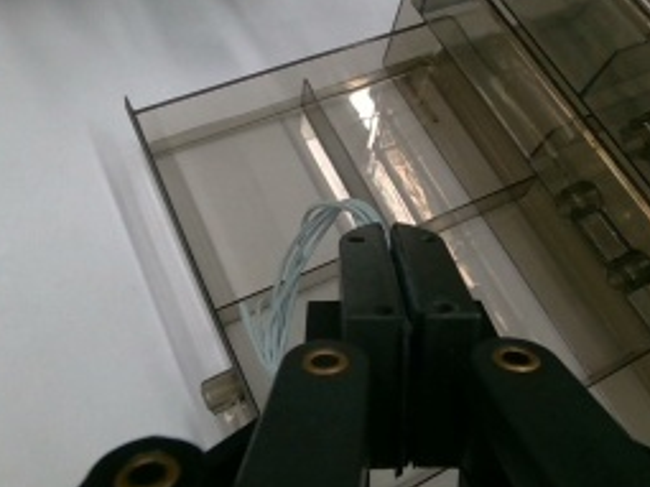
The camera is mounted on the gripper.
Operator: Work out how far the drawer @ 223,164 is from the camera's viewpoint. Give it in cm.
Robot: 21.5 centimetres.
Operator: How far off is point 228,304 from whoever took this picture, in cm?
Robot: 19.3 centimetres.
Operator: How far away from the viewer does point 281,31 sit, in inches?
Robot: 9.7 inches.
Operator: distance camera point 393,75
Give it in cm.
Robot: 24.3 centimetres.
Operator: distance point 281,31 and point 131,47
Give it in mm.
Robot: 65 millimetres.
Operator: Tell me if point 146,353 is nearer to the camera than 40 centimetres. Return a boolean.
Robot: True
